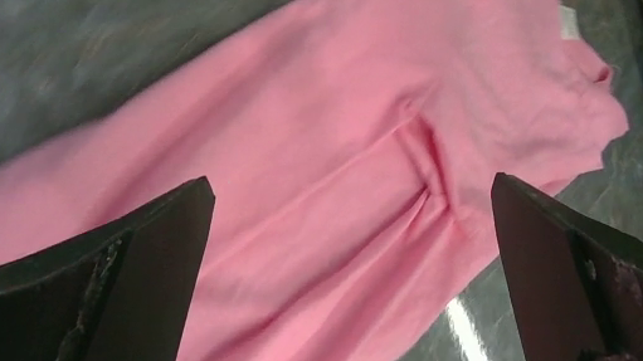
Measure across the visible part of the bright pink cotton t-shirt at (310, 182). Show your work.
True size ≈ 22.9 cm
Edges: (229, 38), (406, 350)
Size in pixels = √((406 − 229)² + (350 − 38)²) = 359 px
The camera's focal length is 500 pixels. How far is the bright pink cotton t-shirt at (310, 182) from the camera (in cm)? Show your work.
Distance from the camera = focal length × true size ÷ size in pixels = 500 × 22.9 ÷ 359 = 31.9 cm
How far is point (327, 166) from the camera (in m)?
0.309
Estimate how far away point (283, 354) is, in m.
0.293
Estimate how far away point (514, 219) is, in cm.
12.8
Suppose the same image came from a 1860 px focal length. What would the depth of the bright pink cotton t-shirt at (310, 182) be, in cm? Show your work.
Distance from the camera = focal length × true size ÷ size in pixels = 1860 × 22.9 ÷ 359 = 118.6 cm
